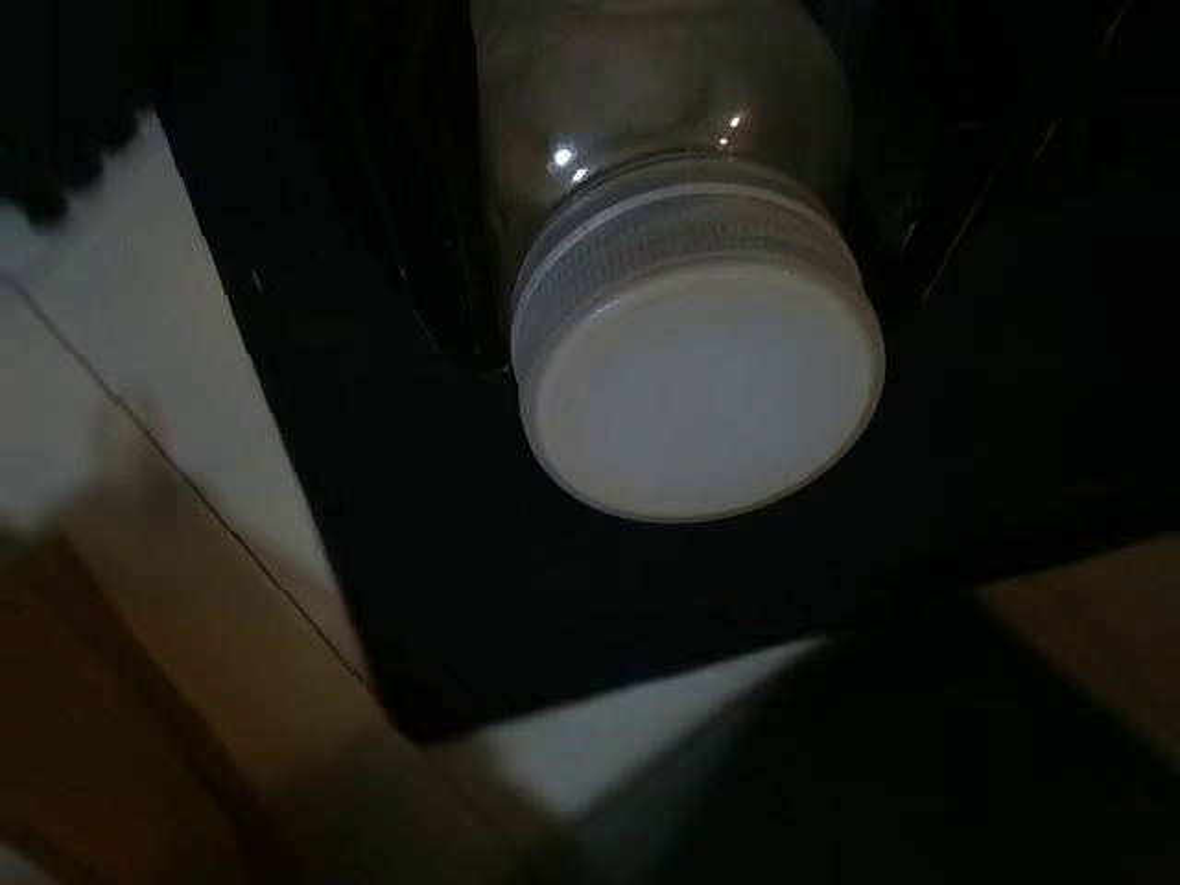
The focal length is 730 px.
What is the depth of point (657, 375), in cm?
6.7
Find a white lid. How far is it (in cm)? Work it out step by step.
Location: (697, 351)
Edges: (520, 396), (859, 283)
Size in pixels = sqrt((859 - 520)^2 + (396 - 283)^2) = 357 px
Actual size: about 3.2 cm
Depth = focal length * actual size / size in pixels = 730 * 3.2 / 357 = 6.5 cm
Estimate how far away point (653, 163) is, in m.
0.07
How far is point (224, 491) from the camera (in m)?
0.63
